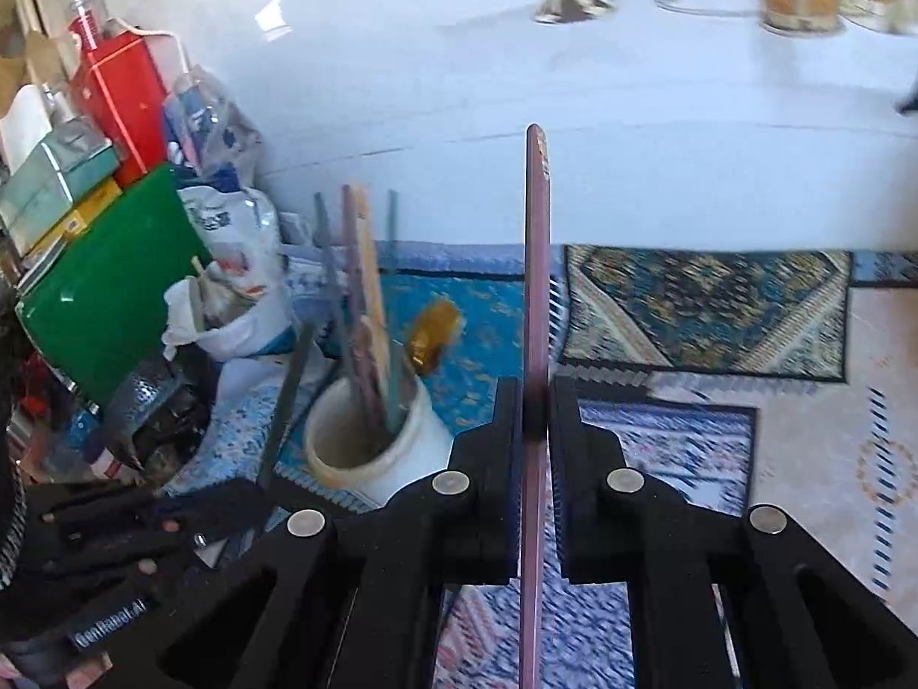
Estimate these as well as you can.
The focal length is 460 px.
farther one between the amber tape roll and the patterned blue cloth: The patterned blue cloth.
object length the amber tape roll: 5 cm.
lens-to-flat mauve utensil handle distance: 13 cm.
